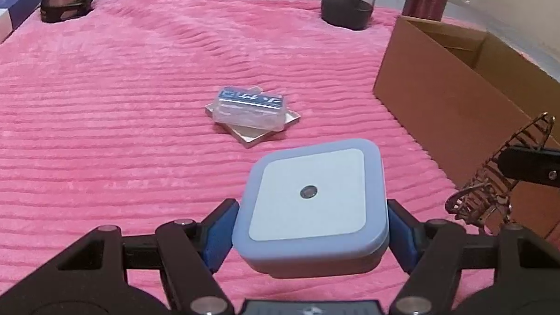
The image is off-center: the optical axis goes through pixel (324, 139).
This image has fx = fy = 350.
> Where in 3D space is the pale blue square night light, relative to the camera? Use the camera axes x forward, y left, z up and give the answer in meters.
0.130, -0.001, -0.032
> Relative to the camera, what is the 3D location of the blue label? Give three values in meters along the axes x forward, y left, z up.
0.404, 0.073, 0.030
